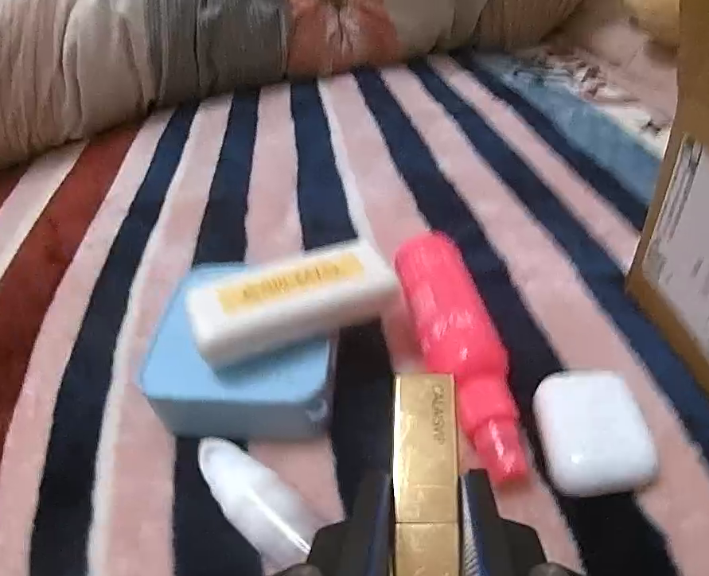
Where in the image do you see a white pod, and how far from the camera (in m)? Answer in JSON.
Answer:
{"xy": [594, 433], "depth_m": 0.152}

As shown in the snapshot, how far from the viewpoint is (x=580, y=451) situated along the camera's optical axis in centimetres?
14.9

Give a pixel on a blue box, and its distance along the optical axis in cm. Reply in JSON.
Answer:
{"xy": [244, 388], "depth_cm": 17.6}

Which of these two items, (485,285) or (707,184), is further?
(485,285)

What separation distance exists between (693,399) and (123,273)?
12.59 inches

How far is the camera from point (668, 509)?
13.7 cm

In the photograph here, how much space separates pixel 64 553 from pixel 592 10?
0.77 metres

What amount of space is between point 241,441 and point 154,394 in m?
0.04

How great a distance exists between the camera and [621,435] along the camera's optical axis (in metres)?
0.15

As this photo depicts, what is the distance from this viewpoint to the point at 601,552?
0.13 metres

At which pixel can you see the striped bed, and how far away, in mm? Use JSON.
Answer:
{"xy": [29, 328], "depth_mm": 256}

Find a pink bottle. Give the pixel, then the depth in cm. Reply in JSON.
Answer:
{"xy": [463, 336], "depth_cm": 18.5}

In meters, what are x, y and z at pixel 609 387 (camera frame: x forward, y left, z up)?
(0.166, -0.097, -0.037)

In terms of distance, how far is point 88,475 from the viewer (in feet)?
0.58

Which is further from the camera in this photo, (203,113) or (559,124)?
(203,113)

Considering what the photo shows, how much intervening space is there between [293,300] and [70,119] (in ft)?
1.50

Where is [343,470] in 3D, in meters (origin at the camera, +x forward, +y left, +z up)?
(0.173, 0.005, -0.067)

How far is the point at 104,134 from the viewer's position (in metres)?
0.51

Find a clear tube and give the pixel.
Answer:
(260, 511)

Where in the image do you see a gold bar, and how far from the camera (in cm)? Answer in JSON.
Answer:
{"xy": [425, 535], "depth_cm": 9.9}

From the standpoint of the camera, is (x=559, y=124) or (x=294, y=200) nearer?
(x=294, y=200)

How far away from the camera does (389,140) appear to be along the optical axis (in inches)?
15.25

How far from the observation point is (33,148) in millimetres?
473
